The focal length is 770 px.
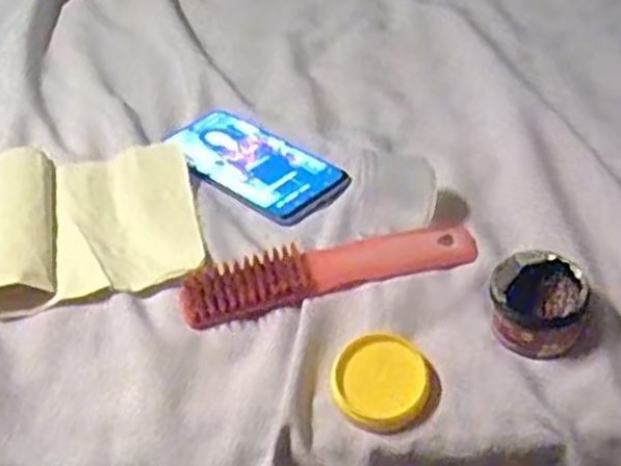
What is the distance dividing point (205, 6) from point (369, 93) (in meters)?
0.294

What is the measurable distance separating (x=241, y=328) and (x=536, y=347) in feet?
0.583

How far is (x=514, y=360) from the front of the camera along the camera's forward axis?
45.4 centimetres

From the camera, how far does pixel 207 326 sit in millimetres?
484

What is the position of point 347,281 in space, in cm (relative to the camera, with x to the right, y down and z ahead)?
(2.4, 3.1, 48.9)

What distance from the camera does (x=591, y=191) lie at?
21.50 inches

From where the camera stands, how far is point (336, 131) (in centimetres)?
65.2

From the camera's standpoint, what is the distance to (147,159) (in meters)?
0.602

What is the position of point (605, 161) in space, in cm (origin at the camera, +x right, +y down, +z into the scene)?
(22.2, -5.3, 57.8)

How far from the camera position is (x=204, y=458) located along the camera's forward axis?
17.43 inches

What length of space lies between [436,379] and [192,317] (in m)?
0.155

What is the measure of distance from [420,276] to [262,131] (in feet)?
0.701

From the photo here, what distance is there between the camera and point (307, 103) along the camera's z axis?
0.685 metres

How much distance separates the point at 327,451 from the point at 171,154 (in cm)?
28.0

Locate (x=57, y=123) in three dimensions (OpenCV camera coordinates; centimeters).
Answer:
(-22.5, -9.8, 68.7)

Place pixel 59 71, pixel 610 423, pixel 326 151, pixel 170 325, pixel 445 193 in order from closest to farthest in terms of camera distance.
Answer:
1. pixel 610 423
2. pixel 170 325
3. pixel 445 193
4. pixel 326 151
5. pixel 59 71

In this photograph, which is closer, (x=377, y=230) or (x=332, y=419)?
(x=332, y=419)

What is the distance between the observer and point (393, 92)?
27.06 inches

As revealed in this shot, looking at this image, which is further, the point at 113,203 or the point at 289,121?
the point at 289,121

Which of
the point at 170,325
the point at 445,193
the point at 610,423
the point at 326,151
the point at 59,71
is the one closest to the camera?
the point at 610,423

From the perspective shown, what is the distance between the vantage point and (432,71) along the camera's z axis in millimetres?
707

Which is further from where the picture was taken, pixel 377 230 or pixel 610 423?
pixel 377 230

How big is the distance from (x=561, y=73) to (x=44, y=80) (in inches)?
19.12
